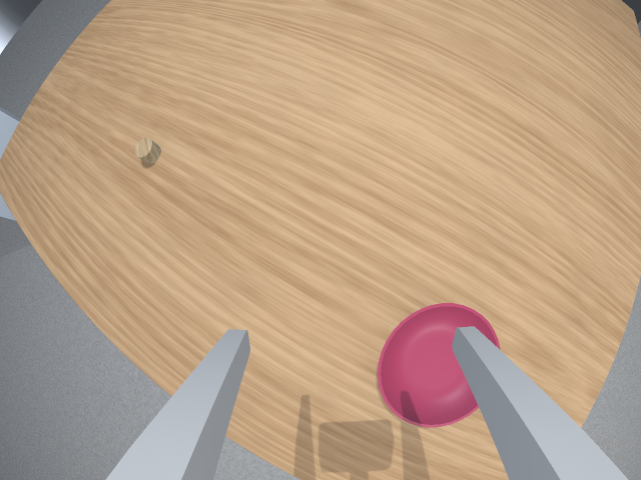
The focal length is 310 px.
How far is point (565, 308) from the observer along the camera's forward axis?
26.6 cm

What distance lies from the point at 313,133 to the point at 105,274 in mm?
305

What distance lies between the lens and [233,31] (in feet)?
1.18

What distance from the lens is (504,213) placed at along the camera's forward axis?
28.9 centimetres

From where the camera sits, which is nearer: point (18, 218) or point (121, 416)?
point (18, 218)

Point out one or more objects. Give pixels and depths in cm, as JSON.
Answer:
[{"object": "cylinder", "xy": [147, 150], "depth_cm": 31.4}, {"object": "bowl", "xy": [429, 366], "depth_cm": 26.9}]

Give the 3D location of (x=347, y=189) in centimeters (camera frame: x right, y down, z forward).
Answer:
(2.7, -5.1, 30.7)

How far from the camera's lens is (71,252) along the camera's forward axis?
1.074 feet

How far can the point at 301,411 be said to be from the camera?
27.6cm

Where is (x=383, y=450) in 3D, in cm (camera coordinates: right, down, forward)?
(6.5, 21.8, 26.2)

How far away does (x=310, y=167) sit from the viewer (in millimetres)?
314

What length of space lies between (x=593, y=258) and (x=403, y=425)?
0.980 ft

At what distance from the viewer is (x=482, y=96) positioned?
31.3 cm

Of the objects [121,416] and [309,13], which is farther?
[121,416]

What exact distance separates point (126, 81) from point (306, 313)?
0.43 meters

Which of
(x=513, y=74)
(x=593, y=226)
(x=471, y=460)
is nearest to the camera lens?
(x=471, y=460)

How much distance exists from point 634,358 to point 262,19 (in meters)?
1.76

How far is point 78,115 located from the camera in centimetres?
36.7
